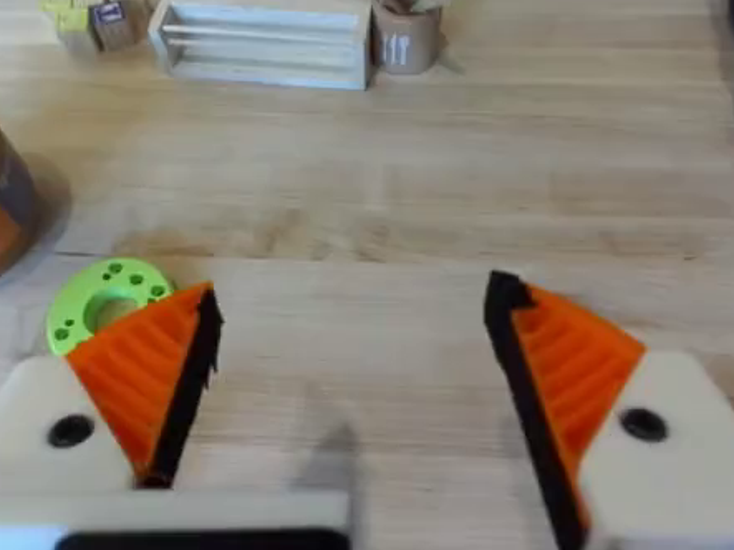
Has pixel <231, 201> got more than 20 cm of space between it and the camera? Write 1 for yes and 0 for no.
1
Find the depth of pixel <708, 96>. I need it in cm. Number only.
54
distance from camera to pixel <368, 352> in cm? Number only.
43
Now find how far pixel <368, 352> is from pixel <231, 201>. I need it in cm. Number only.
17
